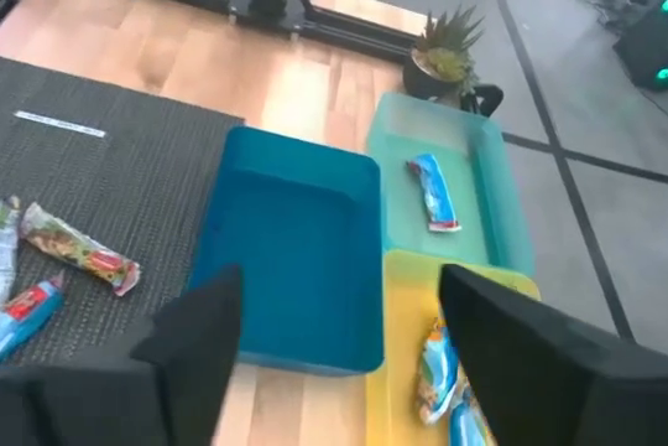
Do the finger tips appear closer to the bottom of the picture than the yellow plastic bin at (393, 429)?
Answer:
no
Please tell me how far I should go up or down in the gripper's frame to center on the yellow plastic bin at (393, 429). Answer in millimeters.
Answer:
down: 278 millimeters
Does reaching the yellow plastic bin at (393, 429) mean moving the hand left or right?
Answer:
right
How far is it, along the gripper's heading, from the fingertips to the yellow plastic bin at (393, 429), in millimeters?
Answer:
roughly 203 millimeters
